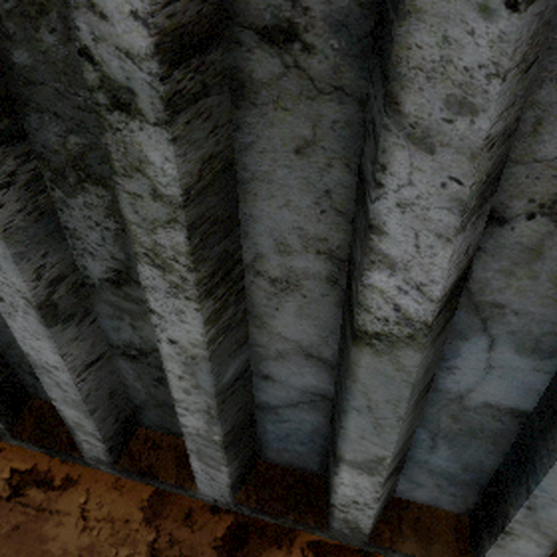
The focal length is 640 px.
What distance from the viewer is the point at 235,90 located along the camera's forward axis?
4.30ft

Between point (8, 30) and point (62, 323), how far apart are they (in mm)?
841

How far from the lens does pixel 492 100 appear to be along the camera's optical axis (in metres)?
1.02

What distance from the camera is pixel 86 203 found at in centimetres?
165

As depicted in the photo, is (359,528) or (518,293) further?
(359,528)

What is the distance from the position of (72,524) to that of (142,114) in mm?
1886

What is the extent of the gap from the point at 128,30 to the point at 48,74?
40cm

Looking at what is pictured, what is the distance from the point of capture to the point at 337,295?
164 cm

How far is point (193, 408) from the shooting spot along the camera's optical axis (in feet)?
6.36

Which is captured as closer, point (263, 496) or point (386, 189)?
point (386, 189)

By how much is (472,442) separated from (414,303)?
798mm

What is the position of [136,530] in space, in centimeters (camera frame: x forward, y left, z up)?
(241, 58, -102)

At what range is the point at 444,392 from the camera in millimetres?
1805

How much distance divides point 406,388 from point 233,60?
83 cm

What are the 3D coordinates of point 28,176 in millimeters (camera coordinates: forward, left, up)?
(1583, 626, 248)

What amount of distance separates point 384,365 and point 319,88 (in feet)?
2.05

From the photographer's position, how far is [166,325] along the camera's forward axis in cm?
165

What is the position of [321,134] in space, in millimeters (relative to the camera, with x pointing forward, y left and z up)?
(1331, -73, 267)

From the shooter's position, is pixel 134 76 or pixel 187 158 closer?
pixel 134 76

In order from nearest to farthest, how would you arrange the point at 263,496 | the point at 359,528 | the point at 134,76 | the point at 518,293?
the point at 134,76
the point at 518,293
the point at 359,528
the point at 263,496

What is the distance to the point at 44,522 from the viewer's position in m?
2.43

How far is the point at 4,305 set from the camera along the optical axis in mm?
1812

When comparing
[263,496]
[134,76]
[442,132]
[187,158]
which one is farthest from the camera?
[263,496]
